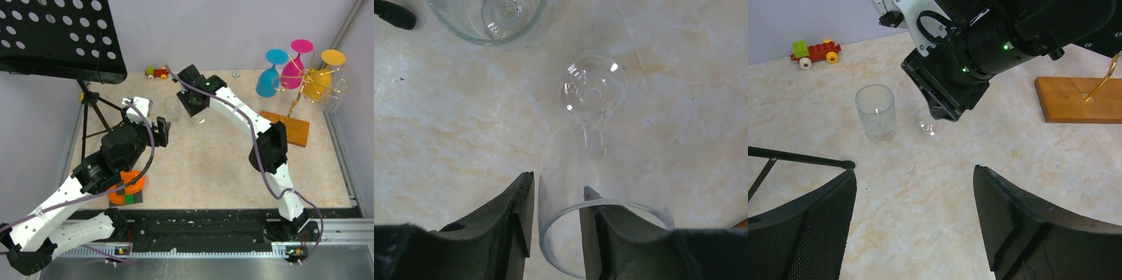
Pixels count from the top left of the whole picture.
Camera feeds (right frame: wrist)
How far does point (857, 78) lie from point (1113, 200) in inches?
23.39

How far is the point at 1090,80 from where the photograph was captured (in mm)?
626

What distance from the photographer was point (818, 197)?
9.2 centimetres

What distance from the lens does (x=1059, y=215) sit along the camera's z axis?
79 millimetres

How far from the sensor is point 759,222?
0.067 m

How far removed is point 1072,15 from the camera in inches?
6.28

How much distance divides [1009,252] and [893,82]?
549mm

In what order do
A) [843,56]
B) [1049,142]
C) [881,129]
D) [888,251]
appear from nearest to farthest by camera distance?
[888,251], [881,129], [1049,142], [843,56]

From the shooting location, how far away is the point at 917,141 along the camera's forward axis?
0.526 metres

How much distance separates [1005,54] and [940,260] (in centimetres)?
34.2

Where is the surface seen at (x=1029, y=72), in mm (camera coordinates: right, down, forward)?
(238, -170, 651)

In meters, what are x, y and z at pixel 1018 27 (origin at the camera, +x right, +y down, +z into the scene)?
(0.060, -0.081, 0.184)

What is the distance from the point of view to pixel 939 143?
528 mm

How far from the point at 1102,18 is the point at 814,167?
48.1 cm

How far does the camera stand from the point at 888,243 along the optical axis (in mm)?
424

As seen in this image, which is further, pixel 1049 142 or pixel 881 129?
pixel 1049 142

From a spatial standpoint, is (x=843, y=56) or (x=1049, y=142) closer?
(x=1049, y=142)
